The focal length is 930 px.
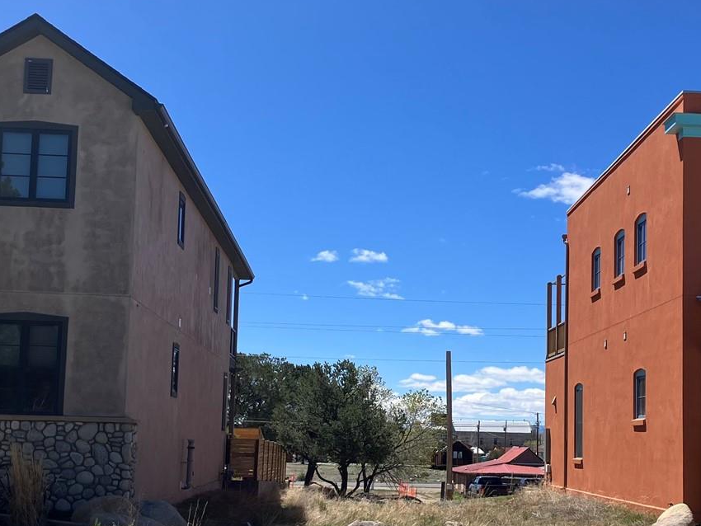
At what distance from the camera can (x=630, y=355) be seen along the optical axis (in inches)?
772

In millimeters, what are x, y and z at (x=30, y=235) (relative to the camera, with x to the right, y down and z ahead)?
(-5151, -411, 15773)

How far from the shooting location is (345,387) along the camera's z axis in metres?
34.1

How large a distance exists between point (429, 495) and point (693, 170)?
77.6 ft

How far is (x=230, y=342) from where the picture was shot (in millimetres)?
29222

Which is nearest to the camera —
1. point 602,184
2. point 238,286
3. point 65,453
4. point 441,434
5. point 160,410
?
point 65,453

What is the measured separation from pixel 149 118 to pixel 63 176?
5.64 feet

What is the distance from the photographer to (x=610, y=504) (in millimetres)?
19872

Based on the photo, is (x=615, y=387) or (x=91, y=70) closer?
(x=91, y=70)

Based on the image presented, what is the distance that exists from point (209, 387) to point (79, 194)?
32.4 feet

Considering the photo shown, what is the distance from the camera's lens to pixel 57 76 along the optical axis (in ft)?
53.5

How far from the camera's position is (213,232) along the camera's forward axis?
971 inches

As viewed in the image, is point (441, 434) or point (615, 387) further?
point (441, 434)

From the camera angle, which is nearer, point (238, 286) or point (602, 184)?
point (602, 184)

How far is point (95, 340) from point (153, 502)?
109 inches

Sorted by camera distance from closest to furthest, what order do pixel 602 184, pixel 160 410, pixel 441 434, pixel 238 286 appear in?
1. pixel 160 410
2. pixel 602 184
3. pixel 238 286
4. pixel 441 434

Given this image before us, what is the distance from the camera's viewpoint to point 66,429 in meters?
15.0

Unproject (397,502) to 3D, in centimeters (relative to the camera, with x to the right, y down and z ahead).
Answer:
(125, 646, 2470)

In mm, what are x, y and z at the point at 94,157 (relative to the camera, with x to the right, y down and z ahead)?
(-4155, -1695, 15944)

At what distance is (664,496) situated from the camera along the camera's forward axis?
1714cm

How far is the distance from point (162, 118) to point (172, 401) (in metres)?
6.13

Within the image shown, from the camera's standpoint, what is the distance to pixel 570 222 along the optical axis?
25839 mm

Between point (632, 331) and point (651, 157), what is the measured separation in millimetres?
3658
